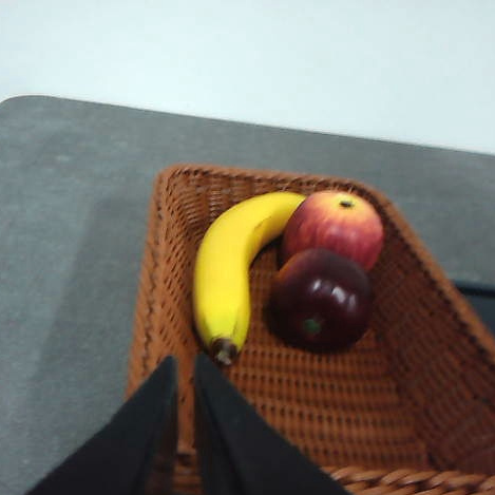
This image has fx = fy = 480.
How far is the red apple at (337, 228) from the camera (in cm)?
33.5
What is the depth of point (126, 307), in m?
0.34
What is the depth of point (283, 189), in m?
0.41
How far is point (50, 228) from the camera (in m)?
0.41
